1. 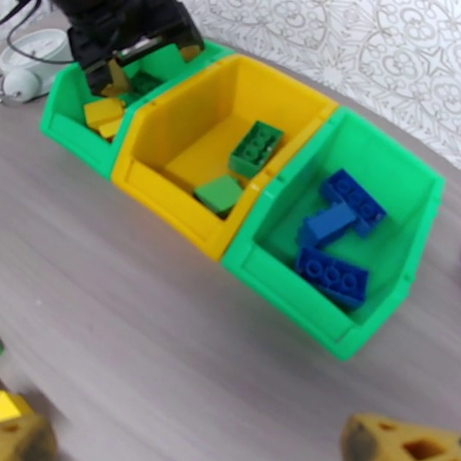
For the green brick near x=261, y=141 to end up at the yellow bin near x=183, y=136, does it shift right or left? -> Left
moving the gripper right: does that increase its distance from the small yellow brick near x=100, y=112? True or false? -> True
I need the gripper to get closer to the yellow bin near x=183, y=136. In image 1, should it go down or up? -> Up
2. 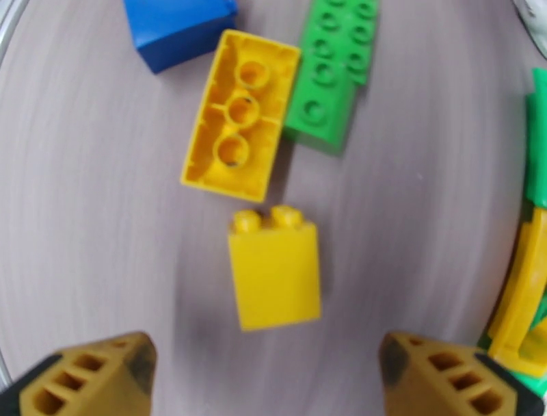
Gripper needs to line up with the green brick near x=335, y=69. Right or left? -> Right
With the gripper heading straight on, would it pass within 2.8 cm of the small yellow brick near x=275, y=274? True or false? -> True
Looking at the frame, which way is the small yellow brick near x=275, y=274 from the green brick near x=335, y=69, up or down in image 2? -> Down
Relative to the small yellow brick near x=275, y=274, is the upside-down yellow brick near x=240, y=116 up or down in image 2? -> Up
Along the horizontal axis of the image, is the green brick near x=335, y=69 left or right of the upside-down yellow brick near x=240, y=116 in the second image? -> Right
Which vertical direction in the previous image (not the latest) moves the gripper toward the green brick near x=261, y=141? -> Up
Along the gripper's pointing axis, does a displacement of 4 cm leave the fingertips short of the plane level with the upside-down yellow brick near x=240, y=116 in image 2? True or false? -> True
